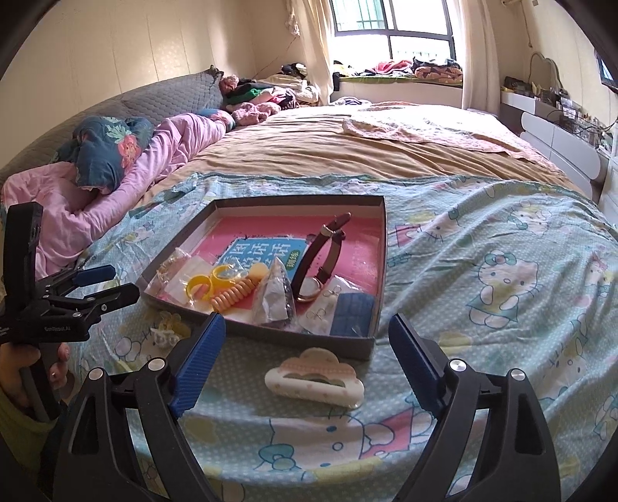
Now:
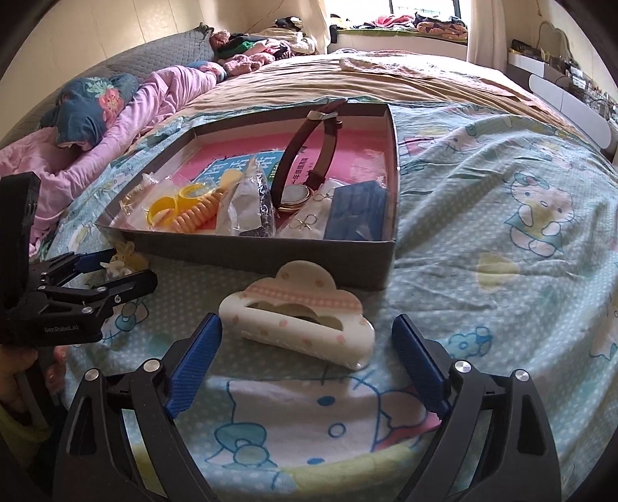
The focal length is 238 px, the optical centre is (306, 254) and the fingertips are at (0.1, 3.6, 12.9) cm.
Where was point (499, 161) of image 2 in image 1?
[473, 245]
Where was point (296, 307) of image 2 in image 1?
[315, 375]
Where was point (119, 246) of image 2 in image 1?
[164, 315]
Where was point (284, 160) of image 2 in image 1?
[302, 265]
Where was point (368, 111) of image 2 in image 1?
[367, 201]
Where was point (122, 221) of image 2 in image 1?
[160, 288]
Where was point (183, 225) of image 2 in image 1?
[221, 305]
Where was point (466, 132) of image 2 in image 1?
[448, 218]
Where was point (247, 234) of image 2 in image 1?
[277, 323]
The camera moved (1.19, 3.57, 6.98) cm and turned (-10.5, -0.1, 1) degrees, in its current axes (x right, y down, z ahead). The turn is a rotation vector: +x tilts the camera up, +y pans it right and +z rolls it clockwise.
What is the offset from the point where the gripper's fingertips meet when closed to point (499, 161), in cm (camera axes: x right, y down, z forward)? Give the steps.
In image 1: (473, 245)
Lens distortion: too large to triangulate
Depth ≈ 16.8 cm
Right of the camera ≈ 19.7 cm
Down from the camera ≈ -9.5 cm
Offset = (right, down, depth) - fingertips = (19.7, -9.5, 16.8) - (0.1, 3.6, 12.9) = (19.6, -13.1, 3.9) cm
Would closing now pinch that exact spot? no
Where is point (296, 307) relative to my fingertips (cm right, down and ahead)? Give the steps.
In image 1: (315, 375)
Lens distortion: small
With the camera's turn undone = (315, 375) rotated by (10.5, 0.1, -1) degrees = (316, 324)
Parallax in x = 316 - 296 = 20 px
Pixels from centre = 316 - 306 = 10 px
Depth = (focal length · move right - pixels from centre · move ahead) / parallax = (238 · 1.19 - 10 · 6.98) / 20 = (283.22 - 69.8) / 20 = 213.42 / 20 = 10.7 cm
Right of the camera = (x - centre x) · depth / focal length = (296 - 306) · 10.7 / 238 = -0.4 cm
Down from the camera = (y - centre y) · depth / focal length = (307 - 254) · 10.7 / 238 = 2.4 cm
Offset = (right, down, depth) - fingertips = (-0.4, 2.4, 10.7) - (0.1, 3.6, 12.9) = (-0.5, -1.2, -2.2) cm
Would closing now pinch that exact spot? maybe
